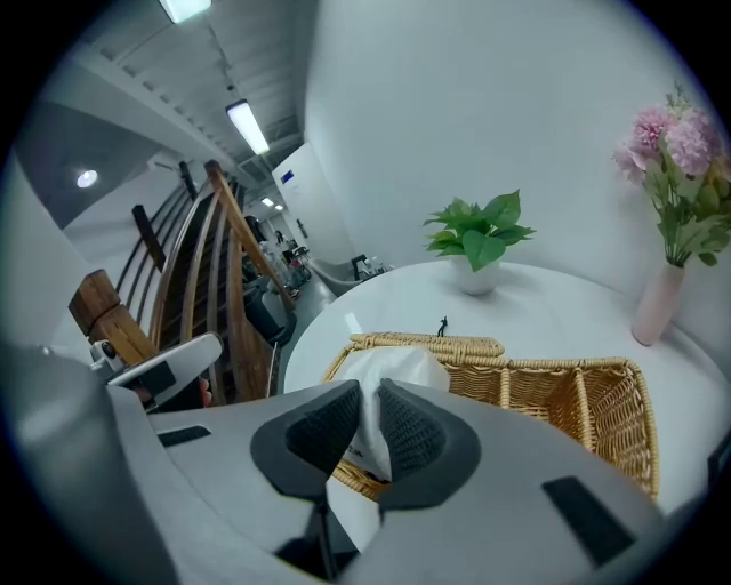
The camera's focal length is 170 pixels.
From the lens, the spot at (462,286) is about 14in away.
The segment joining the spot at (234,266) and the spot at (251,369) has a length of 44in.
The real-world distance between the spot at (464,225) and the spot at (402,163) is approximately 23in.
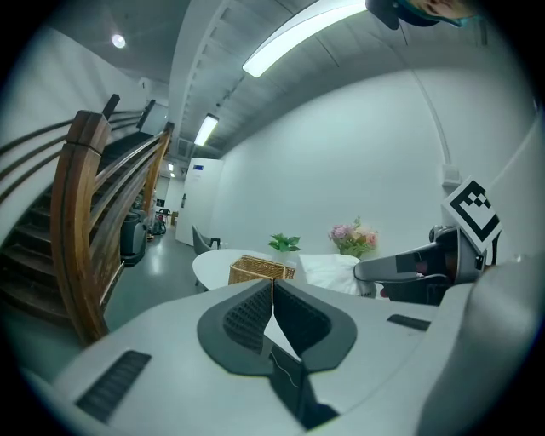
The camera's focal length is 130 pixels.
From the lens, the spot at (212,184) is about 106in away.
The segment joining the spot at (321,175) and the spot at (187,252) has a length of 112in.
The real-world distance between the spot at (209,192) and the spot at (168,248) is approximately 61in.
